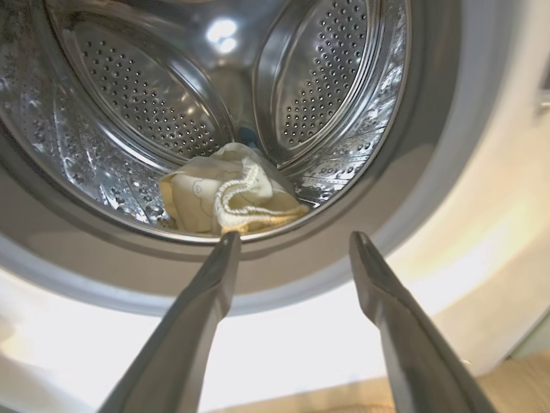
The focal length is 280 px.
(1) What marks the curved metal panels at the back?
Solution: Rows of small round holes
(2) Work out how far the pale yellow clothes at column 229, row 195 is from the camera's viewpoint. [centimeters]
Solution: ~33.2 cm
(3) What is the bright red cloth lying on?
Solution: The cloth is pale yellow, not red; it's lying in a metal drum.
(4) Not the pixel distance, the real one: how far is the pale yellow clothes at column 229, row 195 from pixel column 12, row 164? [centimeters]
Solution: ~18.6 cm
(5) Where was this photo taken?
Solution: It was taken at the open front of a washing machine or dryer, looking inside.
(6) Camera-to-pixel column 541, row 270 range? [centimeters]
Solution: ~20.0 cm
